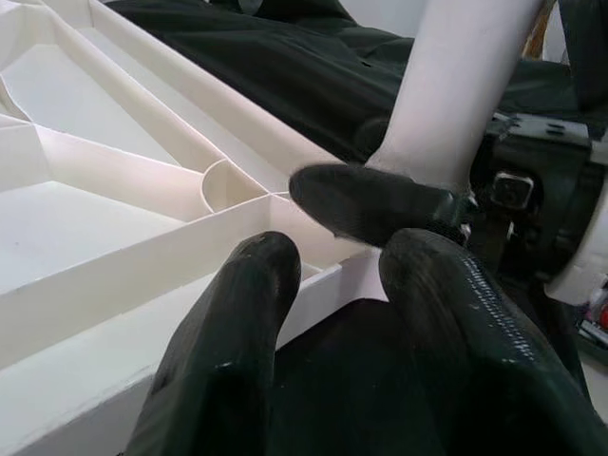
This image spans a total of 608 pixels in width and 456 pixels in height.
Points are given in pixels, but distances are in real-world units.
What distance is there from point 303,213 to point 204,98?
13.4 cm

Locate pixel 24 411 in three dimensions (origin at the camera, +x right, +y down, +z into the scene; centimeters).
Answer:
(-6.8, 4.2, 9.1)

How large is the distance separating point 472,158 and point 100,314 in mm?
122

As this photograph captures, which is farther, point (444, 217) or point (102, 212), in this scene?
point (102, 212)

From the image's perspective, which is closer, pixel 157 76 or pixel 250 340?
pixel 250 340

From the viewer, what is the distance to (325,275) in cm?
11.5

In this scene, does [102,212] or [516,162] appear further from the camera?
[102,212]

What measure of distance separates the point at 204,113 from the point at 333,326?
0.16 metres

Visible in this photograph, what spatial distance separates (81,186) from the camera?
15.4cm

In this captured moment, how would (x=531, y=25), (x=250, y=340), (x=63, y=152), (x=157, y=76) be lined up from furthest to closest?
(x=157, y=76)
(x=63, y=152)
(x=531, y=25)
(x=250, y=340)

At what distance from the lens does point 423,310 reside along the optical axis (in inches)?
2.84

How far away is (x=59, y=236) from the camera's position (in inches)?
5.29

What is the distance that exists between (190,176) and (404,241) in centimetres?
8.5

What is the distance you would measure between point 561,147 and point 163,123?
0.538 feet

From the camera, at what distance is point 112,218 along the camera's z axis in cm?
14.6

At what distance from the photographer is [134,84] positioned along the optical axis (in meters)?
0.20

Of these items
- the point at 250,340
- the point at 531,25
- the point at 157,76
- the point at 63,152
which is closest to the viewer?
the point at 250,340

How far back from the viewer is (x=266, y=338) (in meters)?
0.07

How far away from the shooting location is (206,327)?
62mm

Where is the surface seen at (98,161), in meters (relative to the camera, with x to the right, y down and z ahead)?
(-0.080, -0.028, 0.145)

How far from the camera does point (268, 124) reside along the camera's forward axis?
19.0cm

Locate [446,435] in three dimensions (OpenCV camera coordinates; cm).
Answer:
(2.4, 3.5, 6.7)

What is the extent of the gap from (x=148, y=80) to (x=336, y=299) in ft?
0.73
